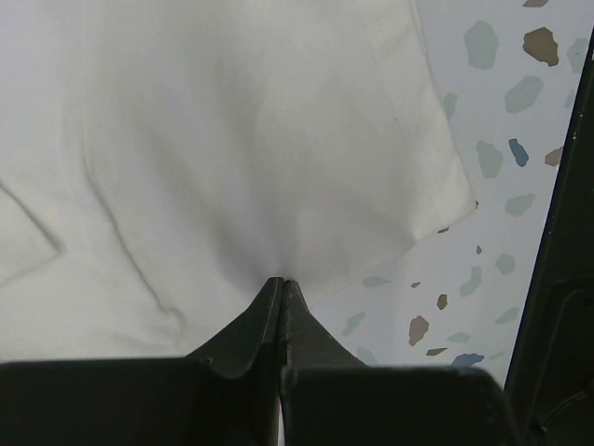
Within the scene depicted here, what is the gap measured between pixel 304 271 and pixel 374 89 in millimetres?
91

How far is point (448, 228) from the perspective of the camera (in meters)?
0.186

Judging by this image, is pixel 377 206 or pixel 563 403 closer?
pixel 377 206

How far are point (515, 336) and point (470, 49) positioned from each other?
0.553ft

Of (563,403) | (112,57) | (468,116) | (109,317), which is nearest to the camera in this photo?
(112,57)

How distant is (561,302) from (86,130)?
258mm

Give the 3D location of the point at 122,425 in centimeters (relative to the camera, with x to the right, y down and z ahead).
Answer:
(-1.5, 1.7, 3.0)

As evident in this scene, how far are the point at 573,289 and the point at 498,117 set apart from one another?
11.2cm

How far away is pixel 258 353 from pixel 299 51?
0.121 metres

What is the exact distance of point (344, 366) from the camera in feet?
0.251

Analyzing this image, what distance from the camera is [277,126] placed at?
0.157 m

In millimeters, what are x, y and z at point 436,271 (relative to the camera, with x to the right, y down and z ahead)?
(76, 26, 195)

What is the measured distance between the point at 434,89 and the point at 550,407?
0.208m

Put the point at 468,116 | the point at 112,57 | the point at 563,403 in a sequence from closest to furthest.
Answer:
the point at 112,57, the point at 468,116, the point at 563,403

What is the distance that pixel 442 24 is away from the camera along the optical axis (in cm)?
14.9

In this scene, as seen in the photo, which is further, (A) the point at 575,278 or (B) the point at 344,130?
(A) the point at 575,278

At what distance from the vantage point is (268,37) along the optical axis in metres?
0.145

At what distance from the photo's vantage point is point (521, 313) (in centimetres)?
21.2

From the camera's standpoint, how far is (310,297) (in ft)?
0.629

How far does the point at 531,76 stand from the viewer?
0.524 ft

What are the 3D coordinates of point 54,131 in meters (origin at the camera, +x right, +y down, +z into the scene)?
(-0.101, -0.038, 0.153)

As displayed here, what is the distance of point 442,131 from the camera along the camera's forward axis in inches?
6.46

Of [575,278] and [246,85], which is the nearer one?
[246,85]
